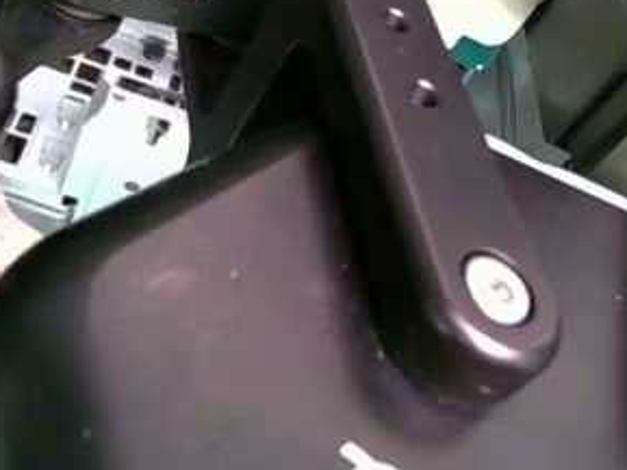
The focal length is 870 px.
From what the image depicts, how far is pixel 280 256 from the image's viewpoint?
64 millimetres

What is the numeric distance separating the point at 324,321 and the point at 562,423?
2.0 centimetres

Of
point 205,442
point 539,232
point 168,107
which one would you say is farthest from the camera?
point 168,107

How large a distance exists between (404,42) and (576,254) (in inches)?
0.98

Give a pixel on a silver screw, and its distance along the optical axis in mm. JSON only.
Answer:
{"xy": [497, 282], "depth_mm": 62}

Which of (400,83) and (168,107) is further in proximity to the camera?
(168,107)

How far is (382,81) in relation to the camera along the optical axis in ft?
0.234

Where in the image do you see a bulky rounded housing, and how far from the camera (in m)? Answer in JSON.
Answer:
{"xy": [176, 445], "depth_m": 0.052}

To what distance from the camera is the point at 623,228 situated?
0.084 metres

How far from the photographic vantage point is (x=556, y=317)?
0.204ft

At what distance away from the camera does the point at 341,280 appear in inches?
2.56

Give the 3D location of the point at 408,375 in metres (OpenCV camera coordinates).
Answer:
(0.007, 0.010, 0.061)

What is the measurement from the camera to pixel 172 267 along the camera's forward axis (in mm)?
60

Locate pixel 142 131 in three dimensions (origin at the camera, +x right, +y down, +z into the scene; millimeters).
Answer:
(-60, -37, 309)

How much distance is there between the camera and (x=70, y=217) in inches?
13.72

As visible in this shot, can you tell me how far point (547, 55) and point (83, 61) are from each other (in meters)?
0.288

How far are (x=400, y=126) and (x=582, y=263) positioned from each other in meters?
0.023

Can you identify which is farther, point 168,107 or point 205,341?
point 168,107

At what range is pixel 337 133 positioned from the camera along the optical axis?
0.238 ft
